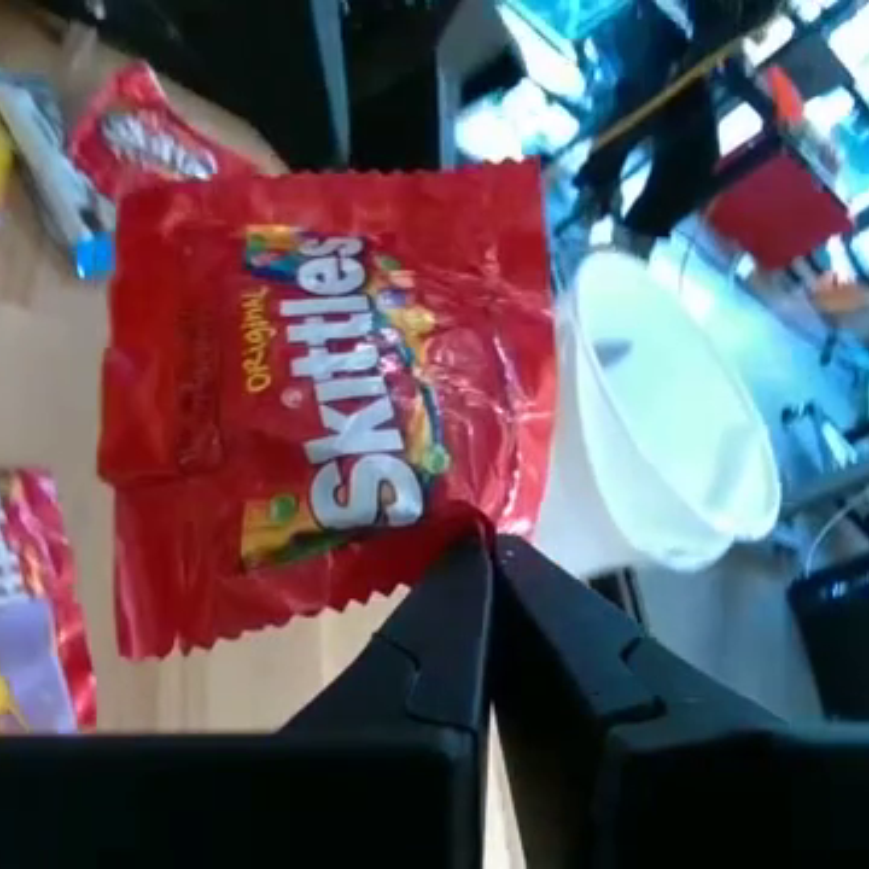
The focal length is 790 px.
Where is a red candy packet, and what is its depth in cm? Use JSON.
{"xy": [334, 351], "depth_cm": 12.2}
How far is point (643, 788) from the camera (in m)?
0.05
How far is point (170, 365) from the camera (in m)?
0.12
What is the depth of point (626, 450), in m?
0.30
